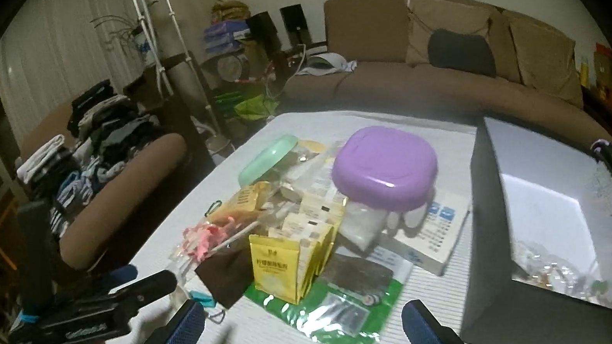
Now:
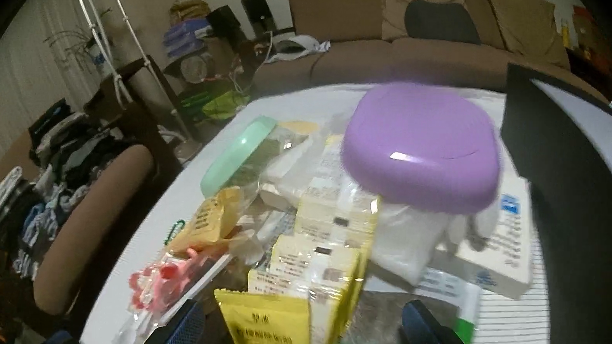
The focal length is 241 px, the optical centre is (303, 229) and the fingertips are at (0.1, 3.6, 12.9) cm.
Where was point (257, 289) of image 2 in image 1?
[273, 237]
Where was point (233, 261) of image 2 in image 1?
[258, 226]
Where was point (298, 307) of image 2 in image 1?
[293, 246]
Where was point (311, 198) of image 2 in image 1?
[310, 194]
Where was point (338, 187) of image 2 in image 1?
[326, 189]
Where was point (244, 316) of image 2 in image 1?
[263, 251]
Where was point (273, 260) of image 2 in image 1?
[283, 225]
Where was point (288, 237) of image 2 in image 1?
[294, 214]
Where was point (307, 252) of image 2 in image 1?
[304, 223]
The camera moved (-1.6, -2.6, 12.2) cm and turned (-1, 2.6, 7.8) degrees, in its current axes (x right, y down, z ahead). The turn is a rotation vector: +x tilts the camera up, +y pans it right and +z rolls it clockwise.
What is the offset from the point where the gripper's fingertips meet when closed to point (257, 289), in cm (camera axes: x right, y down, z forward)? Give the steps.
Same point in image 1: (273, 237)
Lens distortion: small
Without the rotation = (273, 237) rotated by (1, -2.6, -7.8) degrees = (263, 238)
Parallax in y = 238 - 289 = -51 px
Pixels from centre = 238 - 229 = 9 px
Depth = (focal length · move down - pixels from centre · move ahead) / parallax = (241 · (-2.6) - 9 · 12.2) / (-51) = (-626.6 - 109.8) / (-51) = -736.4 / (-51) = 14.4 cm
Right of the camera ≈ -2.9 cm
Down from the camera ≈ 3.8 cm
Offset = (right, down, depth) - fingertips = (-2.9, 3.8, 14.4) - (0.1, 3.6, 12.9) = (-3.0, 0.2, 1.5) cm
Between the fingers? no
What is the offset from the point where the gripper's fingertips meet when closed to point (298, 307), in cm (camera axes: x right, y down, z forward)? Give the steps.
Same point in image 1: (293, 246)
Lens distortion: small
Without the rotation = (293, 246) rotated by (1, -2.6, -7.8) degrees = (284, 244)
Parallax in y = 244 - 307 = -63 px
Pixels from centre = 244 - 229 = 15 px
Depth = (focal length · move down - pixels from centre · move ahead) / parallax = (241 · (-2.6) - 15 · 12.2) / (-63) = (-626.6 - 183) / (-63) = -809.6 / (-63) = 12.9 cm
Right of the camera ≈ -0.3 cm
Down from the camera ≈ 4.4 cm
Offset = (right, down, depth) - fingertips = (-0.3, 4.4, 12.9) - (0.1, 3.6, 12.9) = (-0.4, 0.8, 0.0) cm
Between the fingers? yes
